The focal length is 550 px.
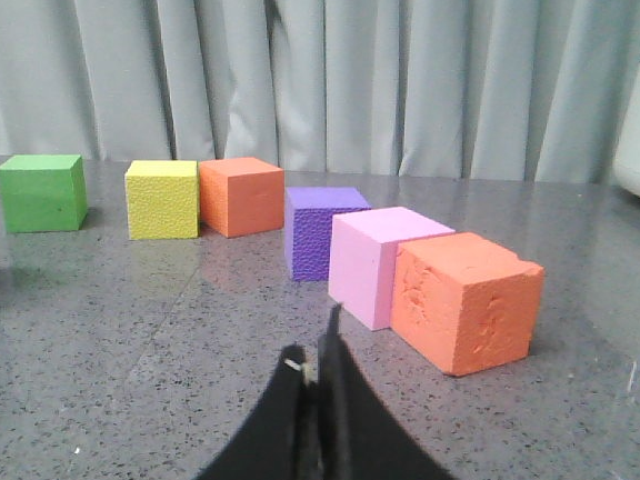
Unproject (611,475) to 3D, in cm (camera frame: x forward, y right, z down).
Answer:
(24.9, 12.9, 10.4)

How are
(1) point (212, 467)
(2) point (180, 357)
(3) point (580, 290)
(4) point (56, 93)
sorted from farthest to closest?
(4) point (56, 93)
(3) point (580, 290)
(2) point (180, 357)
(1) point (212, 467)

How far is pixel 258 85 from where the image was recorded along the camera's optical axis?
740 mm

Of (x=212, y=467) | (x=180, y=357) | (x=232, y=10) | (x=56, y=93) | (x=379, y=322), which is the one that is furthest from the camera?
(x=56, y=93)

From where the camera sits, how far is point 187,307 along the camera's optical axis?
377mm

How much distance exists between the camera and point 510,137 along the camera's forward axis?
2.483 feet

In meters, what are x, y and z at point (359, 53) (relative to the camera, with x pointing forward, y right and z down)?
(0.721, 0.052, -0.245)

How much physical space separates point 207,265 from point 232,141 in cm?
36.7

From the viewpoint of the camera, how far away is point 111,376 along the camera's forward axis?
0.300 m

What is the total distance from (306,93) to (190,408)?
549 mm

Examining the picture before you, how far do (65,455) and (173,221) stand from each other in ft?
0.906

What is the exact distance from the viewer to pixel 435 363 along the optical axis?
0.322 m

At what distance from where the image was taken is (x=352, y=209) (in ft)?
1.348

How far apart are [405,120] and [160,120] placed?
0.342 m

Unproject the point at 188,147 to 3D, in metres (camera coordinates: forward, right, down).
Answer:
(0.774, -0.187, -0.132)

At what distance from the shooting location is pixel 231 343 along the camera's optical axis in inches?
13.24

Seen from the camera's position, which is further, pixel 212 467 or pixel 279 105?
pixel 279 105

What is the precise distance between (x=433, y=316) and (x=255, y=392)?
11.0 cm

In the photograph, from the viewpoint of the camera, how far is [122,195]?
2.060 feet

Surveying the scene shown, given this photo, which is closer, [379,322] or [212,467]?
[212,467]

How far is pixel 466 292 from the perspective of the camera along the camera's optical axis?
293mm

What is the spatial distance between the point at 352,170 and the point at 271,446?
0.720 m
